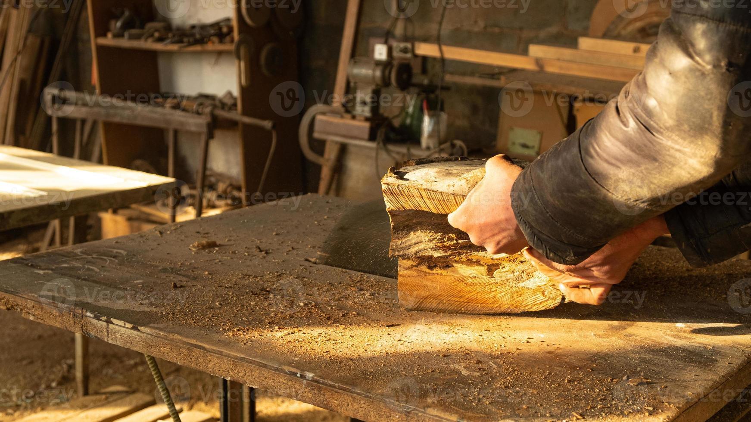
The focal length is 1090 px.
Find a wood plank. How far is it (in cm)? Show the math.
Pixel: (525, 61)
Edge pixels: (415, 48), (634, 75)
Size in pixels = √((634 - 415)² + (75 - 48)²) = 221 px
Actual size ≈ 76.6 cm
Depth = focal length × actual size / size in pixels = 1090 × 76.6 / 221 = 377.8 cm
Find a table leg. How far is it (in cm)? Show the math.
Pixel: (201, 175)
Edge pixels: (197, 218), (206, 134)
Size in pixels = √((206 - 197)² + (218 - 134)²) = 84 px
Actual size ≈ 34.6 cm
Depth = focal length × actual size / size in pixels = 1090 × 34.6 / 84 = 449.0 cm
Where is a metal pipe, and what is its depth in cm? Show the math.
Pixel: (244, 119)
Edge pixels: (211, 111), (274, 126)
Size in pixels = √((274 - 211)² + (126 - 111)²) = 65 px
Actual size ≈ 26.5 cm
Depth = focal length × actual size / size in pixels = 1090 × 26.5 / 65 = 444.4 cm
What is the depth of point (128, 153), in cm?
525.0
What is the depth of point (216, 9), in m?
5.015
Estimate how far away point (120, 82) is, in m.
5.138
